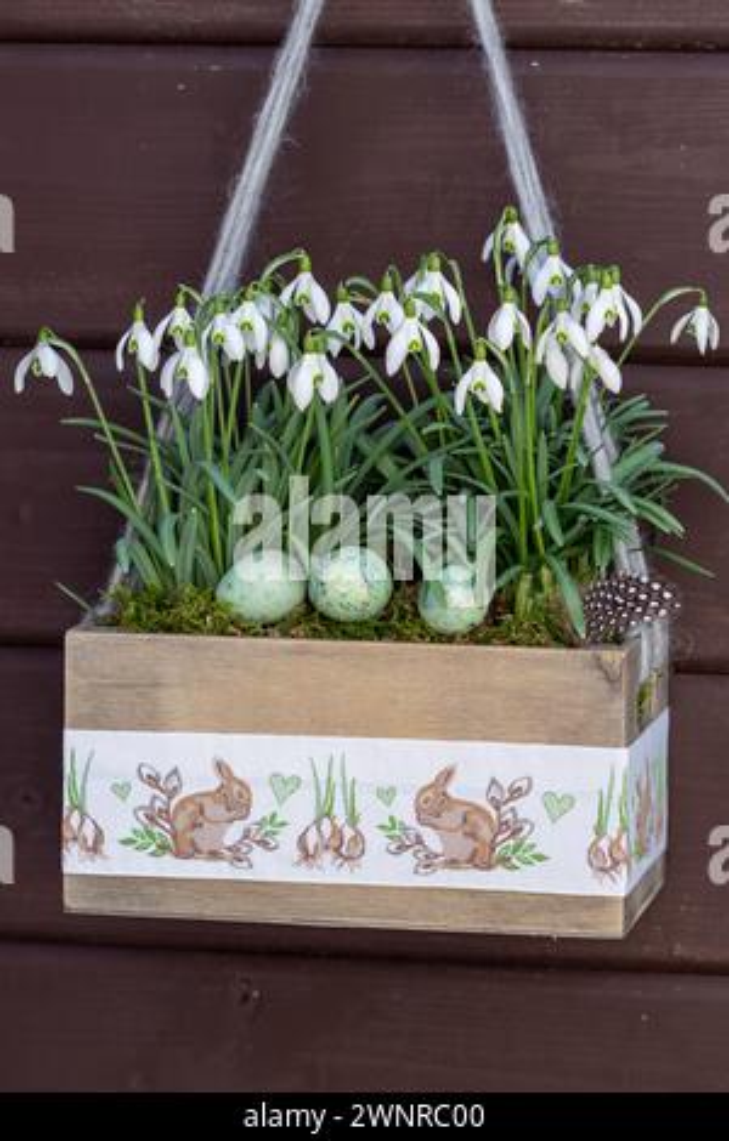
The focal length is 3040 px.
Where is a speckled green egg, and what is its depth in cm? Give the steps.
Position in the image: (263, 586)
Edge pixels: (217, 593), (304, 581)
Span in pixels = sqrt((304 - 217)**2 + (593 - 581)**2) = 88 px
Real span ~ 3.7 cm
Distance = focal length * real span / span in pixels = 3040 * 3.7 / 88 = 127.8 cm
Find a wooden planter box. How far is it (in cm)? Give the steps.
Position in the image: (365, 785)
Edge pixels: (69, 770), (662, 795)
Span in pixels = sqrt((662 - 69)**2 + (795 - 770)**2) = 594 px
Real span ~ 24.9 cm
Distance = focal length * real span / span in pixels = 3040 * 24.9 / 594 = 127.4 cm
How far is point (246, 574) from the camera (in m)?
1.28
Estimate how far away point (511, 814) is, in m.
1.27
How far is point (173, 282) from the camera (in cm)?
143.1
